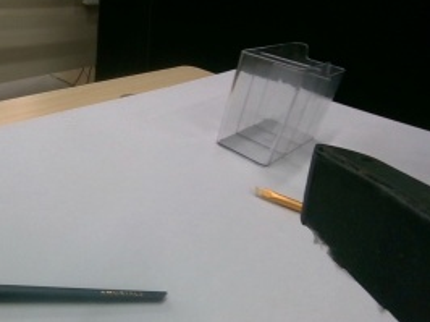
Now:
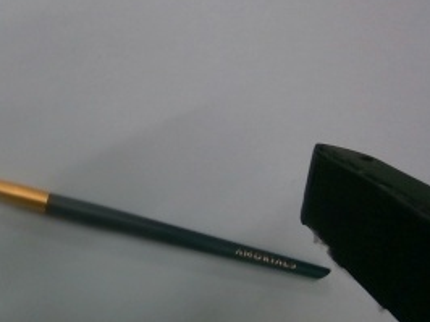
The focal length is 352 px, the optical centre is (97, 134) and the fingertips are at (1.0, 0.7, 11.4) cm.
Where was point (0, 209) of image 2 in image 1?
out of view
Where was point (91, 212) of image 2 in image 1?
out of view
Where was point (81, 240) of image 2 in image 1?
out of view
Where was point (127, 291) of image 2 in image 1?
out of view
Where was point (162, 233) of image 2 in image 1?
[50, 295]
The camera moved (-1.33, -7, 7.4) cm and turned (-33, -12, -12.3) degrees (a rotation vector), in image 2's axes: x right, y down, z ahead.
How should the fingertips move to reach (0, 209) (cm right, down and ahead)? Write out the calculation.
Same point in image 1: out of view, so can't triangulate
Depth ≈ 13.1 cm
Right of the camera = (x - centre x) · depth / focal length = (0 - 97) · 13.1 / 352 = -3.6 cm
Down from the camera = (y - centre y) · depth / focal length = (209 - 134) · 13.1 / 352 = 2.8 cm
Offset = (right, down, depth) - fingertips = (-3.6, 2.8, 13.1) - (1.0, 0.7, 11.4) = (-4.6, 2.1, 1.7) cm
Between the fingers? no
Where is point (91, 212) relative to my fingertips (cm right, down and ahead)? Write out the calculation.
Same point in image 1: out of view, so can't triangulate
Depth ≈ 13.2 cm
Right of the camera = (x - centre x) · depth / focal length = (91 - 97) · 13.2 / 352 = -0.2 cm
Down from the camera = (y - centre y) · depth / focal length = (212 - 134) · 13.2 / 352 = 2.9 cm
Offset = (right, down, depth) - fingertips = (-0.2, 2.9, 13.2) - (1.0, 0.7, 11.4) = (-1.2, 2.2, 1.8) cm
Between the fingers? no
